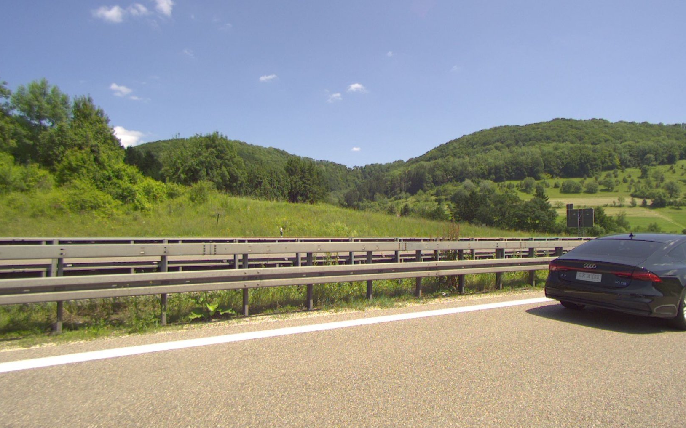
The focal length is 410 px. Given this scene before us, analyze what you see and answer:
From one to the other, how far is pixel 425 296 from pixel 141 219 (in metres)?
23.4

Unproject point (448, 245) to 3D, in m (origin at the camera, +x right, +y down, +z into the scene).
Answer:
(2.39, 0.68, 9.48)

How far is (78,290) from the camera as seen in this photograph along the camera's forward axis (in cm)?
539

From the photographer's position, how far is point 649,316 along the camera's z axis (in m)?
6.10

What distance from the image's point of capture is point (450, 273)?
988 cm

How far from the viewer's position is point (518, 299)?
27.1 ft

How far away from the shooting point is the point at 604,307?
601cm

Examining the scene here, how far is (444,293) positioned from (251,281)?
182 inches

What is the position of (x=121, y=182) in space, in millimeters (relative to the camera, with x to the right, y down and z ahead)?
(-15845, -2141, 29071)

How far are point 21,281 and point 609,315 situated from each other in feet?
28.4

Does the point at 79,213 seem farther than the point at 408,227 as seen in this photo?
No

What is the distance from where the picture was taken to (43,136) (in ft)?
132

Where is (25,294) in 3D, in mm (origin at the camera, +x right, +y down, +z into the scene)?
(-3981, 972, 5037)

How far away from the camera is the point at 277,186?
2551 inches

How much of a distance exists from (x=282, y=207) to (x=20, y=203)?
17792 millimetres

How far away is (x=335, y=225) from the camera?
33525 millimetres

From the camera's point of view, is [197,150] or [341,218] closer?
[341,218]

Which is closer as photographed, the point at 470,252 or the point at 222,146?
the point at 470,252

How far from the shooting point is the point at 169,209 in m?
29.7

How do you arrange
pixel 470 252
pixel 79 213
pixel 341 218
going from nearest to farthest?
pixel 470 252, pixel 79 213, pixel 341 218

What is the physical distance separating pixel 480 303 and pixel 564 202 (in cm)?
4788

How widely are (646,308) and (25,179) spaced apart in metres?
33.2

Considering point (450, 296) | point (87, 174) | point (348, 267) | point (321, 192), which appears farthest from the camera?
point (321, 192)
